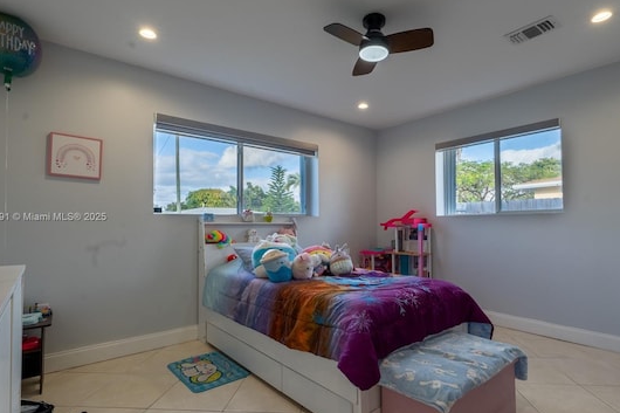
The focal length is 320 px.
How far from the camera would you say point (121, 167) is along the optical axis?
115 inches

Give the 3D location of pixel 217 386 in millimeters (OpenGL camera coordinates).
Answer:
(-640, -1256, -2258)

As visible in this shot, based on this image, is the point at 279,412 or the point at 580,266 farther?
the point at 580,266

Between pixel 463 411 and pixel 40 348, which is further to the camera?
pixel 40 348

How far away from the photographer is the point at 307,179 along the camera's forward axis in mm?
4296

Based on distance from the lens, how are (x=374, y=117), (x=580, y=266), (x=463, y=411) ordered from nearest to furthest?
(x=463, y=411), (x=580, y=266), (x=374, y=117)

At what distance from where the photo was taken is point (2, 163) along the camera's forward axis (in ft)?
8.13

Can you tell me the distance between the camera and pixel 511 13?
213 cm

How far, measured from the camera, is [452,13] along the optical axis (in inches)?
85.1

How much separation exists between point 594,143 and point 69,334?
4.75 meters

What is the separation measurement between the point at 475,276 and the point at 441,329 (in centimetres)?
201

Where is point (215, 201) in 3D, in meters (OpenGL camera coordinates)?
(-0.99, 0.04, -3.52)

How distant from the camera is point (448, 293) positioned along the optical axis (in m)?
2.10

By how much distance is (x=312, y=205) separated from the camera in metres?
4.23

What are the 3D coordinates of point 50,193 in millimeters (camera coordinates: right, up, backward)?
(-1977, 93, -2632)

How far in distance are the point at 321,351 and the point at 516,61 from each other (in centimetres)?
287

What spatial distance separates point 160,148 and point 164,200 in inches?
19.9

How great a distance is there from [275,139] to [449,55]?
6.59ft

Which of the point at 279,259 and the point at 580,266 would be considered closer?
the point at 279,259

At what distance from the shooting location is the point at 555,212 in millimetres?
3028

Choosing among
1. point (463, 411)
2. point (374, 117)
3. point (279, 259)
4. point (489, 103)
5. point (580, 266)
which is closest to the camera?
point (463, 411)

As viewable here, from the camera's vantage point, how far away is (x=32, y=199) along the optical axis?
257 cm

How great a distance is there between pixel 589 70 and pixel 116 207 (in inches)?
173
